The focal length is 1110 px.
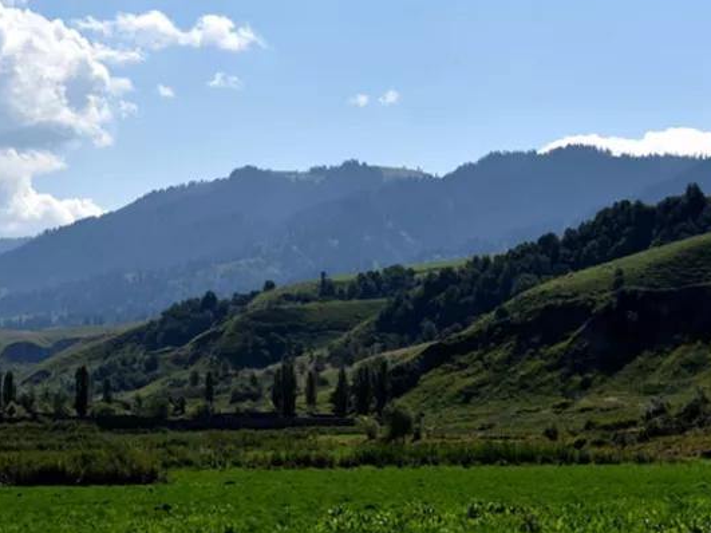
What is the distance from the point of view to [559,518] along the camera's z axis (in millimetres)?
41140

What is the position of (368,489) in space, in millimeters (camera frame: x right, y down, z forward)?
(872, 15741, 78629)

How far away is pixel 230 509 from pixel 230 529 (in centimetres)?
1276

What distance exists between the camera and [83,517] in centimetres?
5132

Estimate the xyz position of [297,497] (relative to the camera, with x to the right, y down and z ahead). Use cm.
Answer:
(-355, 1406, 6755)

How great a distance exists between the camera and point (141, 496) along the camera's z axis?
73457 millimetres

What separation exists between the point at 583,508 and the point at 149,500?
30.8 m

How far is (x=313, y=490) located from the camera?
76.5 meters

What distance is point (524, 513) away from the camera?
43761 millimetres

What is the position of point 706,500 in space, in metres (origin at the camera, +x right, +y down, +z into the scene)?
(15.23, 10.19, 49.52)

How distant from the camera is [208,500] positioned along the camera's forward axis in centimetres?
6748

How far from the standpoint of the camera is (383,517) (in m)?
43.5

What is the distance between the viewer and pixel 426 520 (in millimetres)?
42752

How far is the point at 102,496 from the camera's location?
7473cm
